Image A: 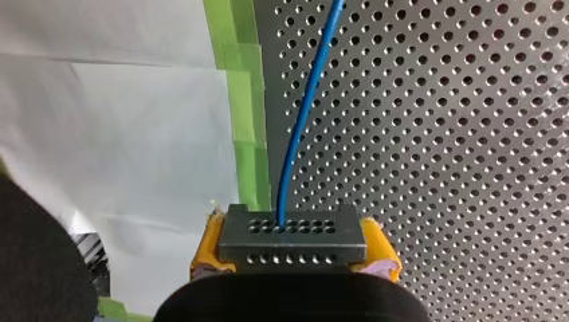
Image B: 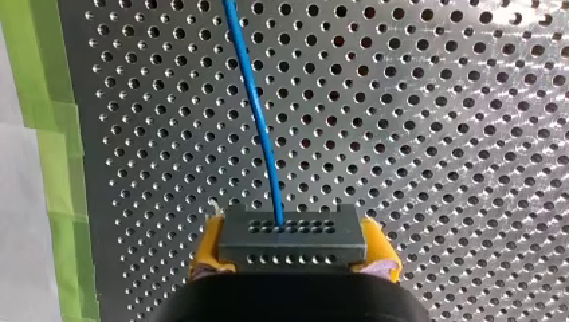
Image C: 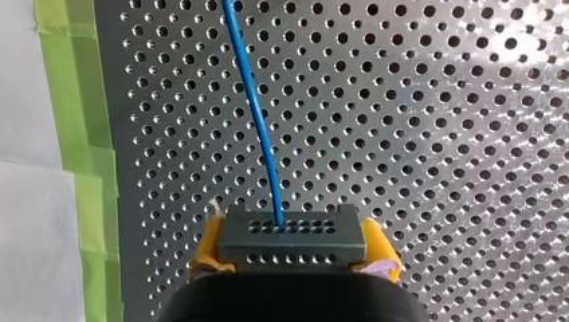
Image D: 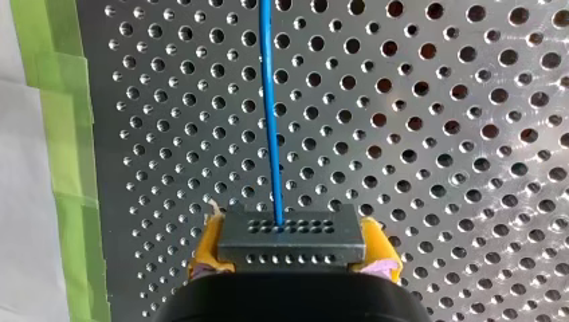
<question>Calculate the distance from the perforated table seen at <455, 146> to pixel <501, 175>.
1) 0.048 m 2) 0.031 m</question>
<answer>2)</answer>
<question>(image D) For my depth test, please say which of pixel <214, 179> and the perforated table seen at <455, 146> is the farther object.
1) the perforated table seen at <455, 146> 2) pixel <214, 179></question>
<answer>2)</answer>
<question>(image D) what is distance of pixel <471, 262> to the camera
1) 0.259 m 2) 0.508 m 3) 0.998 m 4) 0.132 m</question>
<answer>1)</answer>
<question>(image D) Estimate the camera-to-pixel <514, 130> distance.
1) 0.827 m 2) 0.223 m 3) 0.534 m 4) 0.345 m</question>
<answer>2)</answer>
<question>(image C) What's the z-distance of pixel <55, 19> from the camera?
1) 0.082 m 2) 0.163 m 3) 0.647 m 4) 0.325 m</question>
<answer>4)</answer>
